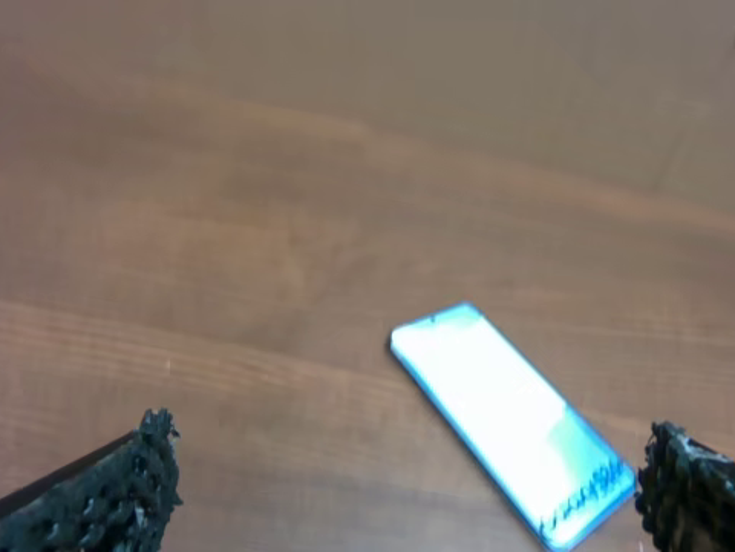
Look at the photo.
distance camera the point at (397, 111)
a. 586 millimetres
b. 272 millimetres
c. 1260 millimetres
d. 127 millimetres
a

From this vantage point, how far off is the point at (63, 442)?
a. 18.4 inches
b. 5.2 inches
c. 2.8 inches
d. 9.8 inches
d

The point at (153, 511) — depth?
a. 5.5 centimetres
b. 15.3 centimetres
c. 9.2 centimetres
c

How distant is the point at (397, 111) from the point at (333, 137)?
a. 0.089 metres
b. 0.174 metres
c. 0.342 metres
a

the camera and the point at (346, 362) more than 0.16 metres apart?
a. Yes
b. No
a

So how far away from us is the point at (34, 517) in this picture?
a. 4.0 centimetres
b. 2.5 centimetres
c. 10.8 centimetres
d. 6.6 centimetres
d

